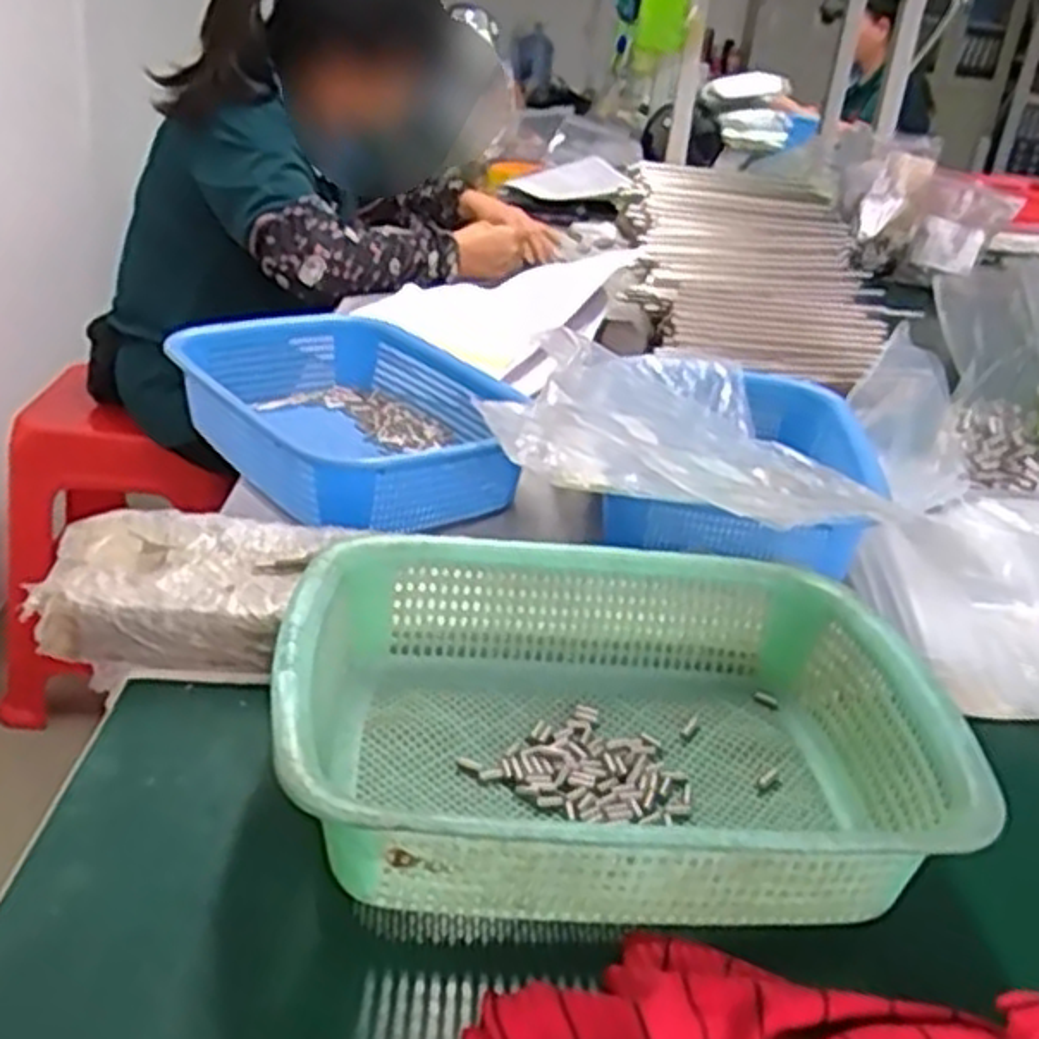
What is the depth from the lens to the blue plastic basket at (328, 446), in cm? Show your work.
Edges: (184, 379), (522, 399)
Physical size across the line of sight ≈ 25.7 cm
Size in pixels = √((522 - 184)² + (399 - 379)²) = 339 px
Focal length ≈ 1050 px
Distance = focal length · physical size / size in pixels = 1050 · 25.7 / 339 = 79.6 cm
